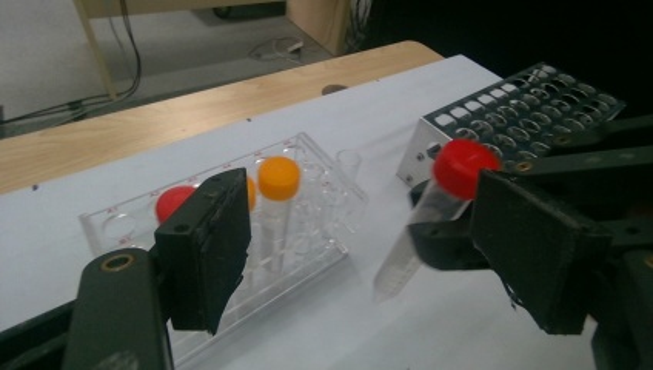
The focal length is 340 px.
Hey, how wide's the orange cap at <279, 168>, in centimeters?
about 1.9 cm

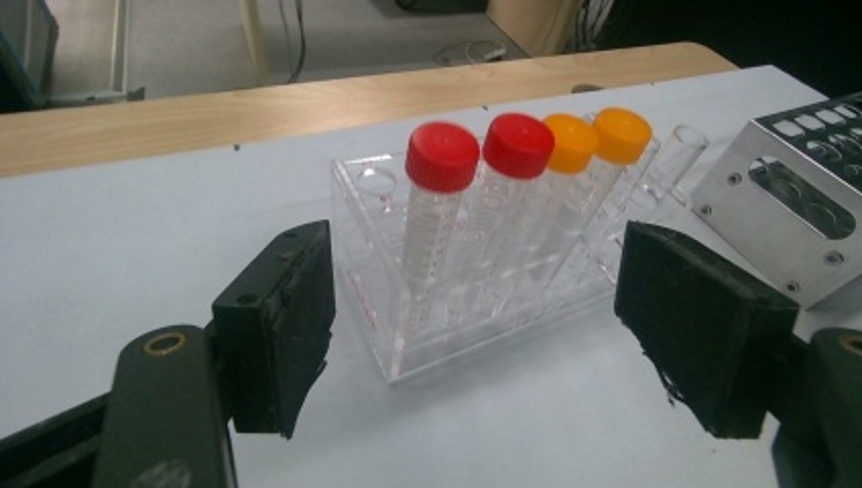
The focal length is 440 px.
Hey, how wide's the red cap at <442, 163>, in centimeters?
about 2.3 cm

